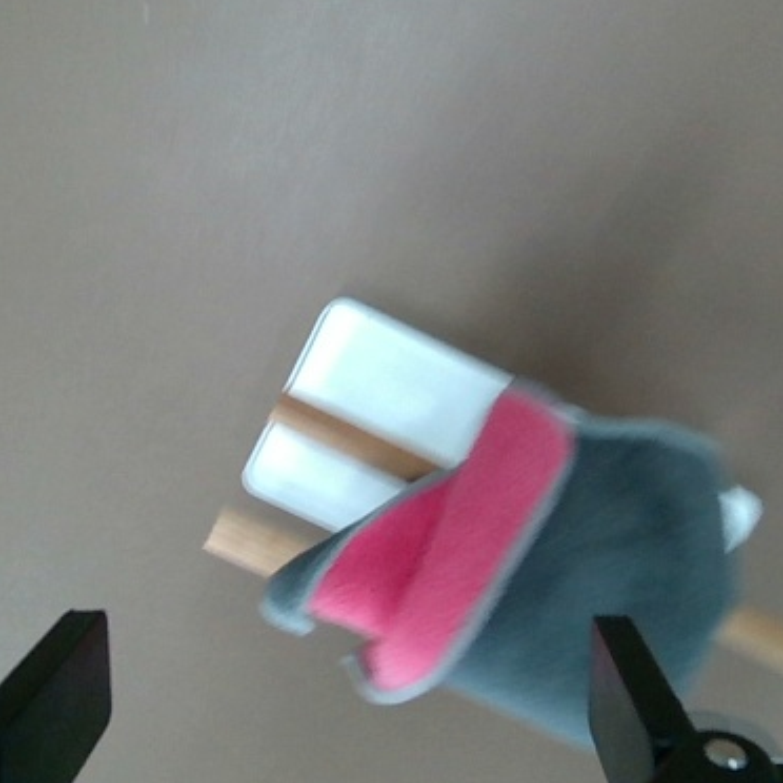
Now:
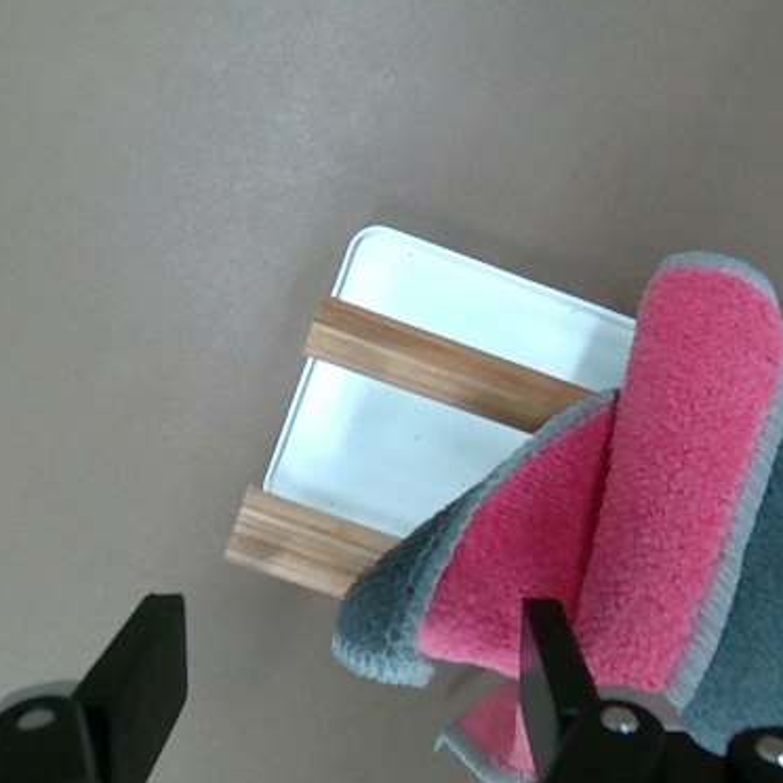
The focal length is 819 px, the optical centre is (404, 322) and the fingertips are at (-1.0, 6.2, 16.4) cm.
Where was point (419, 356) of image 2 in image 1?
[341, 432]
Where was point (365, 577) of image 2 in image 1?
[281, 570]
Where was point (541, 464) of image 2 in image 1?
[398, 513]
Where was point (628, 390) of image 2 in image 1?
[456, 476]
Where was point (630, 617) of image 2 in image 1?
[426, 611]
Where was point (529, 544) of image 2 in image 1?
[382, 559]
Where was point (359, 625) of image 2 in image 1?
[276, 595]
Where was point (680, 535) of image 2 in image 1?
[466, 568]
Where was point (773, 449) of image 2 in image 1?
[541, 521]
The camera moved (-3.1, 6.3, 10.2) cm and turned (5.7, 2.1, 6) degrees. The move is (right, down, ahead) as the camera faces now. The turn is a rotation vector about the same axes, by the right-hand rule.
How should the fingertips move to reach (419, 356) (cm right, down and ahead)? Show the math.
Same point in image 1: (341, 432)
Lens distortion: small
Without the rotation = (341, 432) rotated by (-5.7, -2.1, -6) degrees = (326, 524)
Parallax in y = 524 - 356 = 168 px
Pixels from centre = 524 - 322 = 202 px
Depth = (focal length * move down - pixels from centre * move ahead) / parallax = (819 * 6.3 - 202 * 10.2) / 168 = (5159.7 - 2060.4) / 168 = 3099.3 / 168 = 18.4 cm
Right of the camera = (x - centre x) * depth / focal length = (419 - 404) * 18.4 / 819 = 0.3 cm
Down from the camera = (y - centre y) * depth / focal length = (356 - 322) * 18.4 / 819 = 0.8 cm
Offset = (right, down, depth) - fingertips = (0.3, 0.8, 18.4) - (-1.0, 6.2, 16.4) = (1.3, -5.4, 2.0) cm
Is that point where the fingertips would close? no
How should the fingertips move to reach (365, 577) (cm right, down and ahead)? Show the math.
Same point in image 1: (281, 570)
Lens distortion: small
Without the rotation = (281, 570) rotated by (-5.7, -2.1, -6) degrees = (277, 677)
Parallax in y = 677 - 577 = 100 px
Pixels from centre = 677 - 322 = 355 px
Depth = (focal length * move down - pixels from centre * move ahead) / parallax = (819 * 6.3 - 355 * 10.2) / 100 = (5159.7 - 3621) / 100 = 1538.7 / 100 = 15.4 cm
Right of the camera = (x - centre x) * depth / focal length = (365 - 404) * 15.4 / 819 = -0.7 cm
Down from the camera = (y - centre y) * depth / focal length = (577 - 322) * 15.4 / 819 = 4.8 cm
Offset = (right, down, depth) - fingertips = (-0.7, 4.8, 15.4) - (-1.0, 6.2, 16.4) = (0.3, -1.4, -1.0) cm
Is that point where the fingertips would close? maybe
